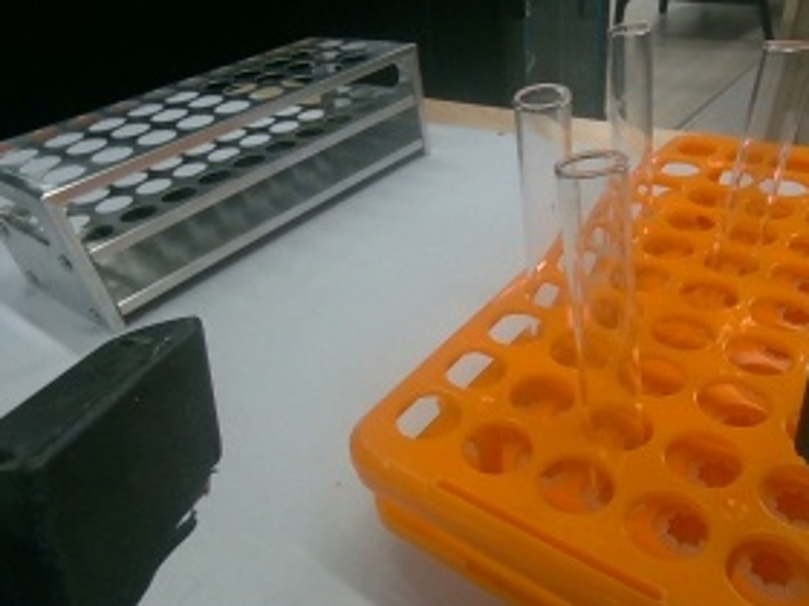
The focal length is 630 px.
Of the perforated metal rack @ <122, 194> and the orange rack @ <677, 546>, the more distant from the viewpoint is the perforated metal rack.
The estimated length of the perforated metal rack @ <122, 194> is 0.254 m.
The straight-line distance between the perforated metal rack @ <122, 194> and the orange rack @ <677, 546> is 0.302 m.
